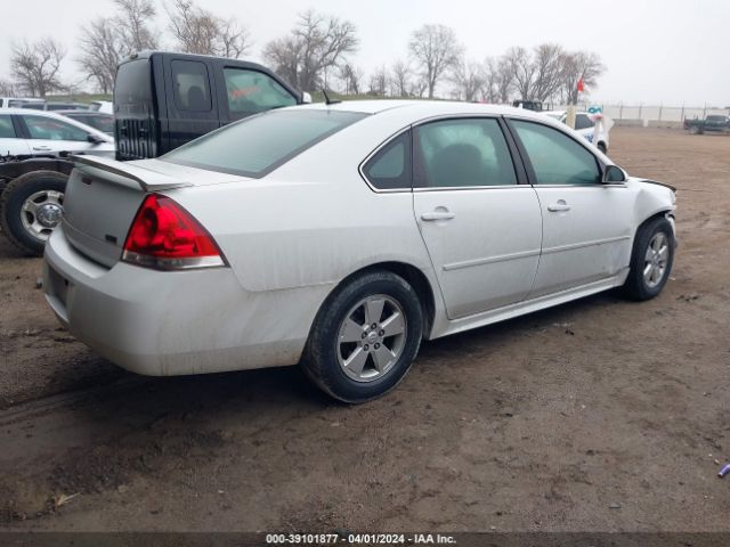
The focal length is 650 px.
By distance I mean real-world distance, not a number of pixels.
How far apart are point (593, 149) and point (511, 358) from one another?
5.60ft

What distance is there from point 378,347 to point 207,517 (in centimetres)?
126

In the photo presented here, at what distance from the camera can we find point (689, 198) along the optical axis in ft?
38.0

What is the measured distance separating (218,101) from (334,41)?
63.0 metres

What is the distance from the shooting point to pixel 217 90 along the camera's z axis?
6625 mm

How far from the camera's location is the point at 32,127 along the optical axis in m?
8.79

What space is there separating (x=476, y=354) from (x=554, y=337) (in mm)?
679

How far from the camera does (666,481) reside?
2768 millimetres

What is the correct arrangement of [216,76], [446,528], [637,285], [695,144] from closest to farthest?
[446,528]
[637,285]
[216,76]
[695,144]

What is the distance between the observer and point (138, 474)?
275cm

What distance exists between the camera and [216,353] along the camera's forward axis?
2842mm

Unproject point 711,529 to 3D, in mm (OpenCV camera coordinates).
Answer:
(1325, 980, 2471)

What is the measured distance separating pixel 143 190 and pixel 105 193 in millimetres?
359

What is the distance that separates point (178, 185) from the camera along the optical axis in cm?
279

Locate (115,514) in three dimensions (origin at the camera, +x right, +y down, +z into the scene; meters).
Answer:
(-0.96, 0.93, 2.48)

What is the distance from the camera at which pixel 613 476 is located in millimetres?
2793

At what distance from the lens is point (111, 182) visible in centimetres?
304

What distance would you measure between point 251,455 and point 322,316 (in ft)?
2.35

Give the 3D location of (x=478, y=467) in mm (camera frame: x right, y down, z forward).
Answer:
(501, 859, 2850)

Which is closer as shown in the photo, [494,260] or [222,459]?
[222,459]

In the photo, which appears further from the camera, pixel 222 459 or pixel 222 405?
pixel 222 405

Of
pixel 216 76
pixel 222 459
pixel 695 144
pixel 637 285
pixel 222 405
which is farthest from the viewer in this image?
pixel 695 144
